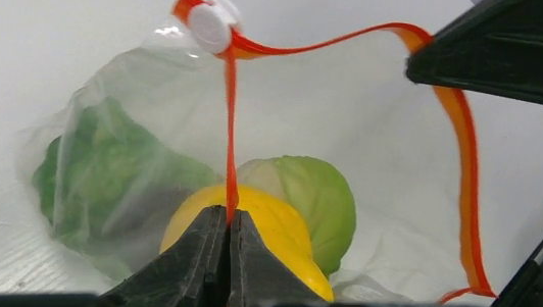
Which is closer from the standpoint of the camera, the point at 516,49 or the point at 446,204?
the point at 516,49

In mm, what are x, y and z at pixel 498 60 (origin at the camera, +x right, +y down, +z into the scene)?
(99, -40, 200)

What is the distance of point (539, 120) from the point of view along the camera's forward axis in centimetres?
65.6

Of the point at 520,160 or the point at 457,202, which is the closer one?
the point at 457,202

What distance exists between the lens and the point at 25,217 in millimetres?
340

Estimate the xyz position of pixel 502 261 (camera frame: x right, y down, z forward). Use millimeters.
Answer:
(276, 130, 541)

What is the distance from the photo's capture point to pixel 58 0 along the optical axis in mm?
412

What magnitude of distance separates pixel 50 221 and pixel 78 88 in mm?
124

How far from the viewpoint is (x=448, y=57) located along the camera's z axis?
20.6cm

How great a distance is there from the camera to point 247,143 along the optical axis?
0.447 metres

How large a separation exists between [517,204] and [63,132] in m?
0.545

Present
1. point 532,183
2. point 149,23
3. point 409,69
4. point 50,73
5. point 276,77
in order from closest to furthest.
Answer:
point 409,69
point 50,73
point 149,23
point 276,77
point 532,183

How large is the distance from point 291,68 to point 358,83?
89mm

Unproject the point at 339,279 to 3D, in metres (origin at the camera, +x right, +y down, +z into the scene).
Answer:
(0.067, 0.126, 0.442)

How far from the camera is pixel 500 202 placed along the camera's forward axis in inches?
22.52

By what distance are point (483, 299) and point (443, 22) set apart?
1.219 feet

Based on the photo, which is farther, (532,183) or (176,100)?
(532,183)

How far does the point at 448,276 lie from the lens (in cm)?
50.1

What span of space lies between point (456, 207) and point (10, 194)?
475 mm

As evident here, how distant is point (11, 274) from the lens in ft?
1.063

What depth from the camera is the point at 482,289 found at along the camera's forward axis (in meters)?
0.513

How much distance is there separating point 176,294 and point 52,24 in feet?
1.322

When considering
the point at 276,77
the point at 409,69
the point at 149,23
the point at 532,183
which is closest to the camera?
the point at 409,69
